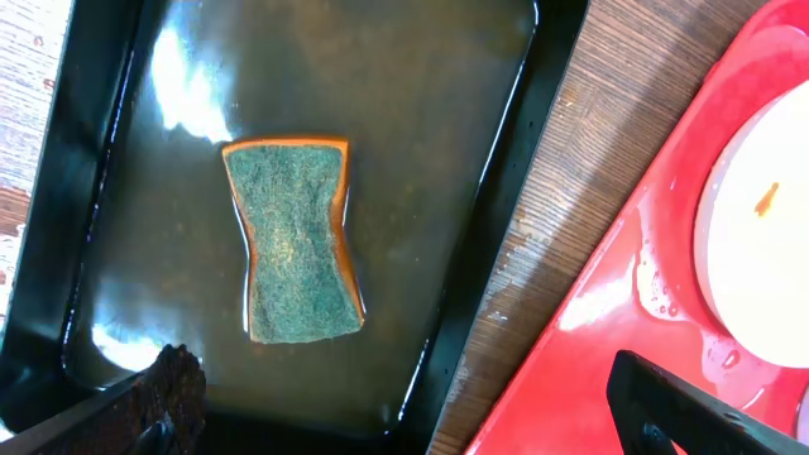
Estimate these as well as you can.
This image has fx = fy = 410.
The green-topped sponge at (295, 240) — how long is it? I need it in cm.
9.4 cm
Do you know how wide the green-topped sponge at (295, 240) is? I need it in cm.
4.4 cm
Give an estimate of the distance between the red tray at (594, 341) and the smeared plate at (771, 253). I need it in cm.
13.1 cm
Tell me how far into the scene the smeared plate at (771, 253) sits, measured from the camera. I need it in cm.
26.1 cm
